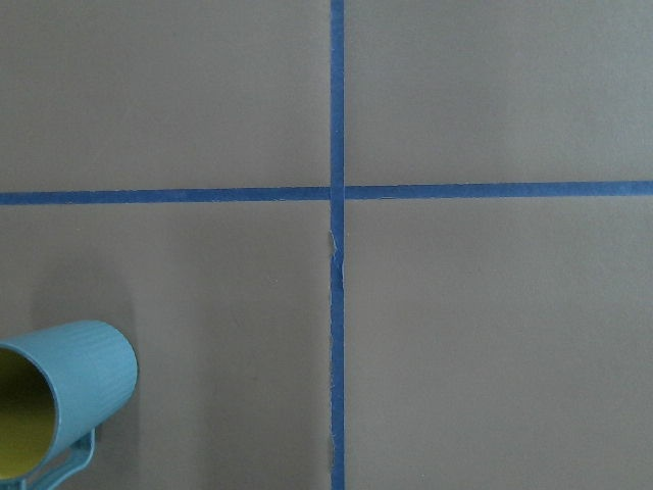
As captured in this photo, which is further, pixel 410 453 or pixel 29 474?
pixel 410 453

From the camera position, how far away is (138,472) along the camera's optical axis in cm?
36.4

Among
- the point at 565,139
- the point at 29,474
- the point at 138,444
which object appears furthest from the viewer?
the point at 138,444

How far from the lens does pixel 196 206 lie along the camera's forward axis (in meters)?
0.359

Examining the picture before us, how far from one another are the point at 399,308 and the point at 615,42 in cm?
24.1

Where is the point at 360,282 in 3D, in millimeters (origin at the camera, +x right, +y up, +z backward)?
(24, -29, -347)

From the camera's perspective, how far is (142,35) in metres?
0.364

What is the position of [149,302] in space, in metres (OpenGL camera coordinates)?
(-0.137, -0.046, -0.363)

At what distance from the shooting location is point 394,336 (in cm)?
34.4

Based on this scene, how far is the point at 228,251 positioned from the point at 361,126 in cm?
13.7

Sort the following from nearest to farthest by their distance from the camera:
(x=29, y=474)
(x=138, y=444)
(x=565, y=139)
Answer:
(x=29, y=474), (x=565, y=139), (x=138, y=444)

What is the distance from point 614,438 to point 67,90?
0.481 meters

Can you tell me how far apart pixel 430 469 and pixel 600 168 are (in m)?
0.246

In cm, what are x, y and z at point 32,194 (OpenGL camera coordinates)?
(-23.4, 3.9, -37.2)

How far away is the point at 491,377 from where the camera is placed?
1.107 feet

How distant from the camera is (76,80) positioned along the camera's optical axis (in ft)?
1.211

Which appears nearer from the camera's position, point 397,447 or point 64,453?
point 397,447

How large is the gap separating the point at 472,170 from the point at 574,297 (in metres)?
0.114

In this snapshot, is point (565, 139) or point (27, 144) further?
point (27, 144)

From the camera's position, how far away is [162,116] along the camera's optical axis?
36.2 centimetres

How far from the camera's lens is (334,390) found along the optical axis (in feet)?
1.144

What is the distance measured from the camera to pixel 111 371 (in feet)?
1.067

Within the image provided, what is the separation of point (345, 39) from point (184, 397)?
29.5 centimetres
